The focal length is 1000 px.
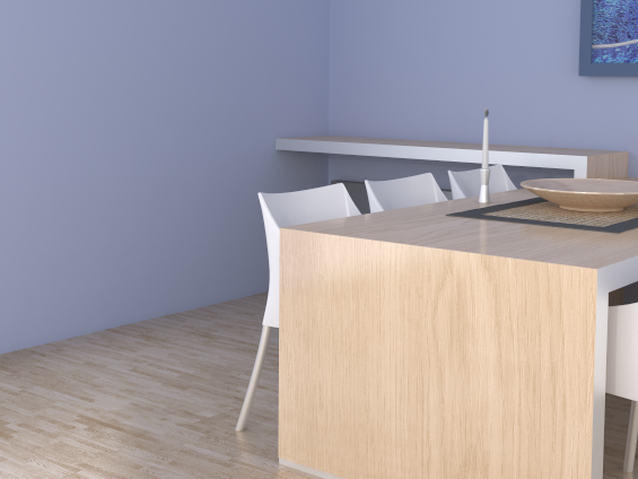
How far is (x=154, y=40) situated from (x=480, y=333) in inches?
107

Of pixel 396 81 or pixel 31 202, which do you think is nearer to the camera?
pixel 31 202

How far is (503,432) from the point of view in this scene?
2.57 metres

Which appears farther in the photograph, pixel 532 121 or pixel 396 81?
pixel 396 81

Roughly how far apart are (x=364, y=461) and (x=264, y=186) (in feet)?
9.03

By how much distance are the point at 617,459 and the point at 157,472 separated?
140cm

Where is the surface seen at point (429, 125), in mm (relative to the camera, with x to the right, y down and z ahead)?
(598, -613, 5362)

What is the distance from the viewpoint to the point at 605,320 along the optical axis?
2.42 meters

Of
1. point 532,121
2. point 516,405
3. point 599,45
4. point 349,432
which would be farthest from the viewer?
point 532,121

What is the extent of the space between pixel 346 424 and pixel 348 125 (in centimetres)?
305

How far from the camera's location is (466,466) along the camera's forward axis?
266 cm

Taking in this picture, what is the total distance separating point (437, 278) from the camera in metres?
2.64

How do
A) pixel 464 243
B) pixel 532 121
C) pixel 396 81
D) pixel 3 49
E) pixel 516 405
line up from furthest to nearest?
pixel 396 81 > pixel 532 121 > pixel 3 49 > pixel 464 243 > pixel 516 405

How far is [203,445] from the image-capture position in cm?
324

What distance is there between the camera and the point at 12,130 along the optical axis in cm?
420

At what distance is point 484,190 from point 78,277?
1.95 meters

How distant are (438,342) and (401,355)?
13 centimetres

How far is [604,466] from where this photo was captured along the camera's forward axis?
3067 millimetres

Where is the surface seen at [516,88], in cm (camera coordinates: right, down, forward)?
(100, -76, 500)

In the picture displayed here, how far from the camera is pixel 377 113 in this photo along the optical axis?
5575mm

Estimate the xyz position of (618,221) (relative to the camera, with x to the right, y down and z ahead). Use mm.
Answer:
(946, -55, 3137)

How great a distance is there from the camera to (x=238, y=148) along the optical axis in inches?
207

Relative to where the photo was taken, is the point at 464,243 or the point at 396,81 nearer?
the point at 464,243
